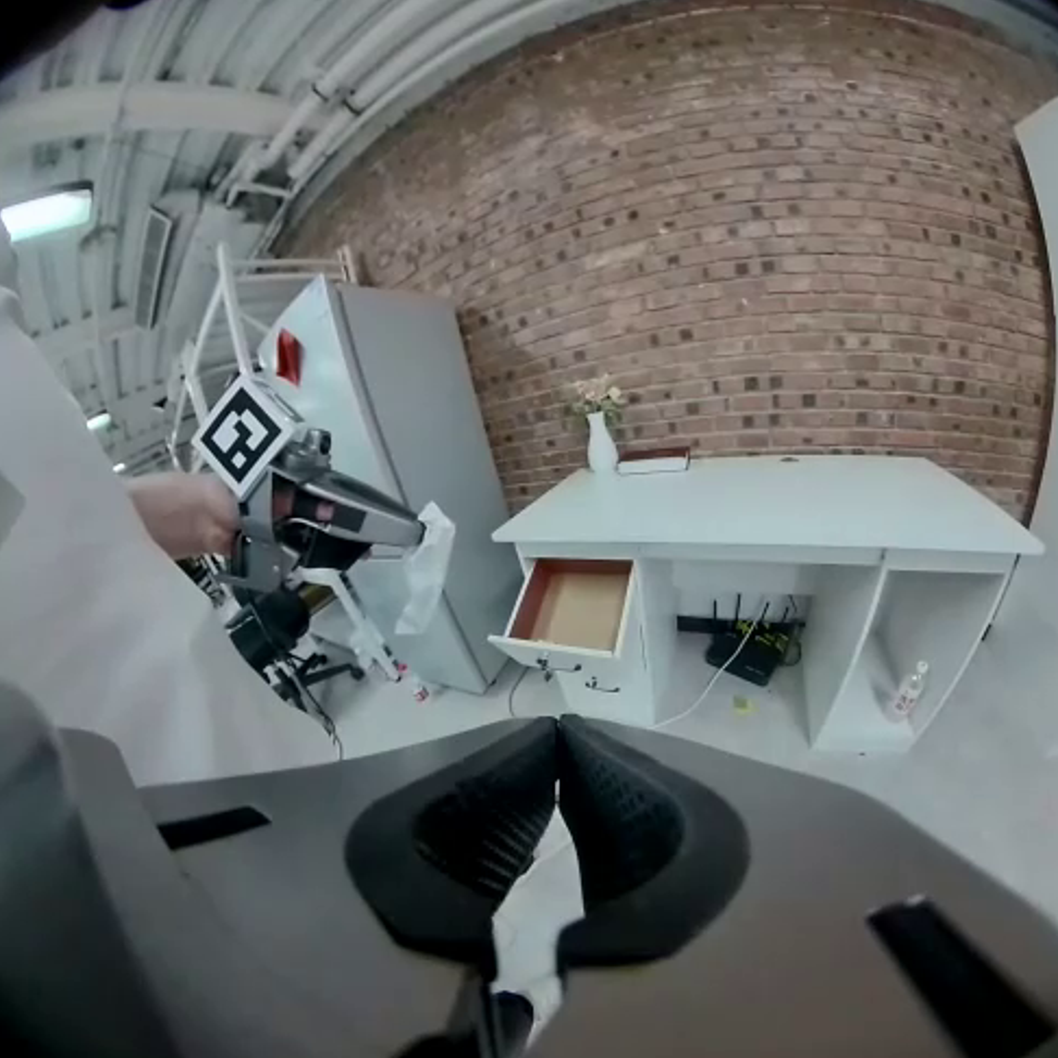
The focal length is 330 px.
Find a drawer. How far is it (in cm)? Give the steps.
Location: (567, 621)
Edges: (516, 607), (628, 622)
Size in the image = √((628 − 516)² + (622 − 607)²) = 113 px
Physical size ≈ 31.4 cm
Depth = focal length × physical size / size in the image = 330 × 31.4 / 113 = 91.7 cm
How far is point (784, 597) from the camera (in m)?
1.124
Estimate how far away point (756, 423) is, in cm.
101.0
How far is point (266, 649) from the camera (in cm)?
123.3
